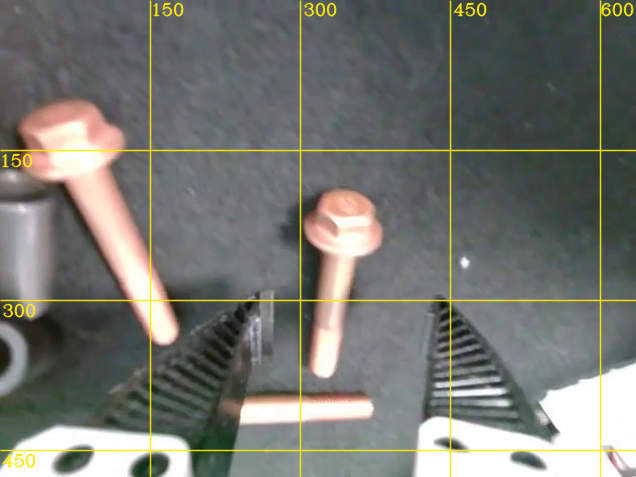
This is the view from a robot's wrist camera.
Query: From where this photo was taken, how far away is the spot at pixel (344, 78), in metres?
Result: 0.114 metres
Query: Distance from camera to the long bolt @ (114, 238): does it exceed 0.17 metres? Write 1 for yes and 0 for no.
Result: 0
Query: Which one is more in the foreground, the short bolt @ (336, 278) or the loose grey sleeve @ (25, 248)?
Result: the loose grey sleeve
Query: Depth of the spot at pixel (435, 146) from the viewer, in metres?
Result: 0.131 metres
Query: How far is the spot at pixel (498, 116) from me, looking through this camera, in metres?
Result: 0.131 metres
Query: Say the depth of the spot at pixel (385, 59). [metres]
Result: 0.114 metres
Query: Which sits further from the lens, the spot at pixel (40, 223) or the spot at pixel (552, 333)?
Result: the spot at pixel (552, 333)
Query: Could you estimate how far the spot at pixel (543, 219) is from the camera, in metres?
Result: 0.158 metres
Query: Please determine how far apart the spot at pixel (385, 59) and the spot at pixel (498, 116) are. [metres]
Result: 0.040 metres
